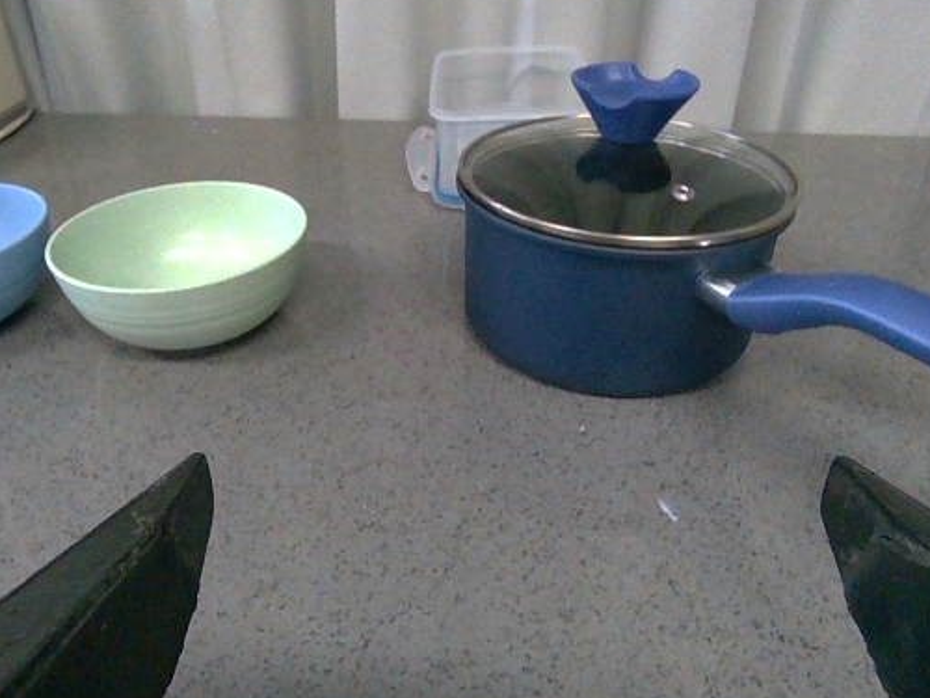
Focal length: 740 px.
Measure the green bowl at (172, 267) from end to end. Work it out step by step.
Real size ≈ 12.3 cm
Opposite edges: (49, 266), (300, 266)
Apparent size = 300 - 49 = 251 px
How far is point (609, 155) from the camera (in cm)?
35.9
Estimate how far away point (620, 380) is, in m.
0.345
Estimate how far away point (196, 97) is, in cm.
75.2
